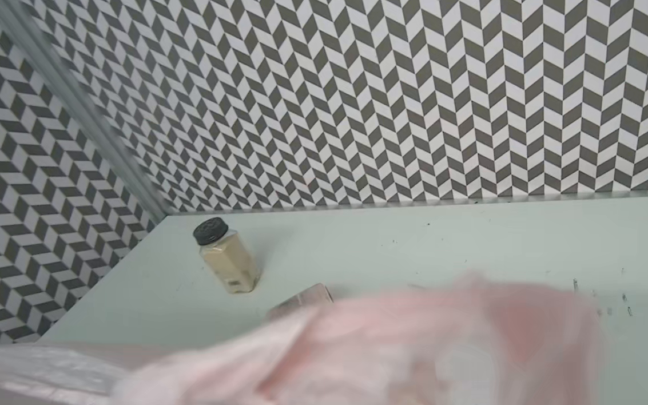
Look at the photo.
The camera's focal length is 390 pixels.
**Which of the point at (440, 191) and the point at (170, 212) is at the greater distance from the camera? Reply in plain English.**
Looks like the point at (170, 212).

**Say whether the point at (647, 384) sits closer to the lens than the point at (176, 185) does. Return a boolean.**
true

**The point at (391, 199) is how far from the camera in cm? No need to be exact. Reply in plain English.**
It's 65 cm away.

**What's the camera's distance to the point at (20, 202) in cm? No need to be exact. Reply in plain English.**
About 78 cm from the camera.

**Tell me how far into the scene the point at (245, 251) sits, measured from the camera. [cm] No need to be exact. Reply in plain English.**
Depth: 60 cm.

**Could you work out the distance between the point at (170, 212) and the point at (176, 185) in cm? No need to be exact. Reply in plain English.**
They're about 8 cm apart.

